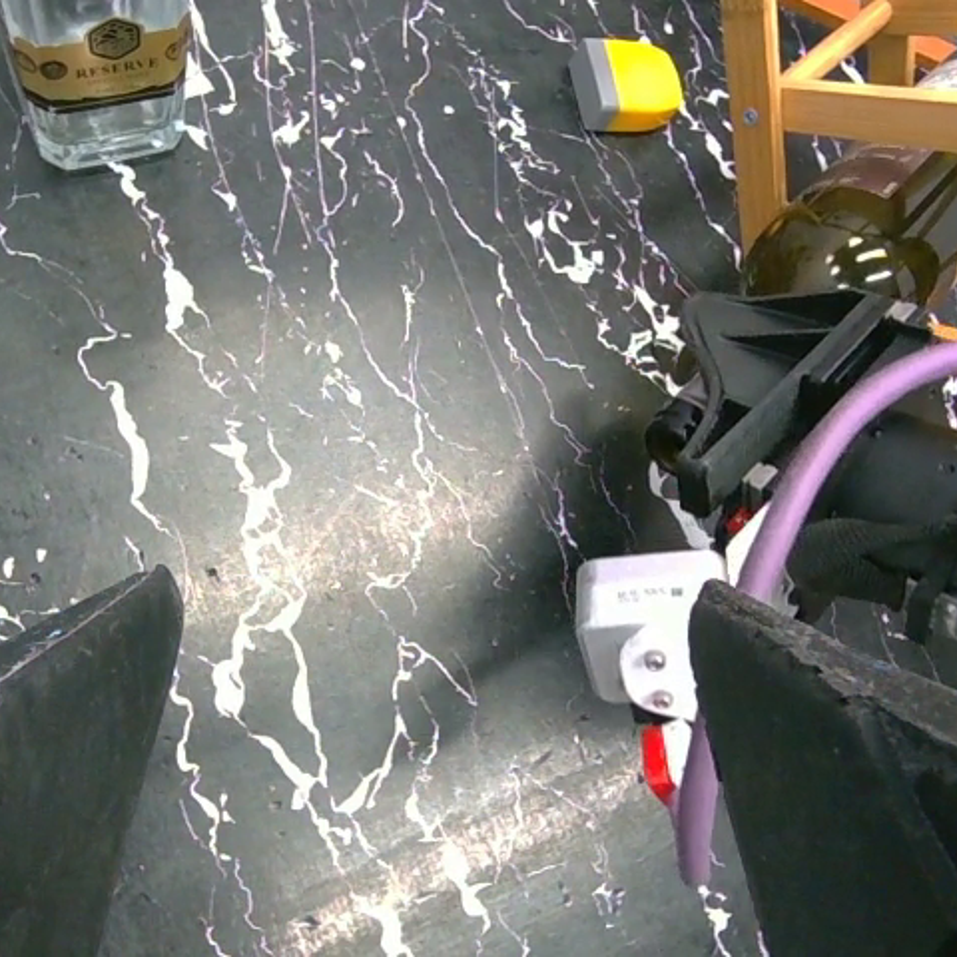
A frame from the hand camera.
After spinning the image half a turn, is the dark bottle at <876, 230> on the right-hand side?
A) yes
B) no
B)
Poking the dark bottle at <876, 230> so it moves toward the image's vertical centre line: left or right side?
A) right
B) left
A)
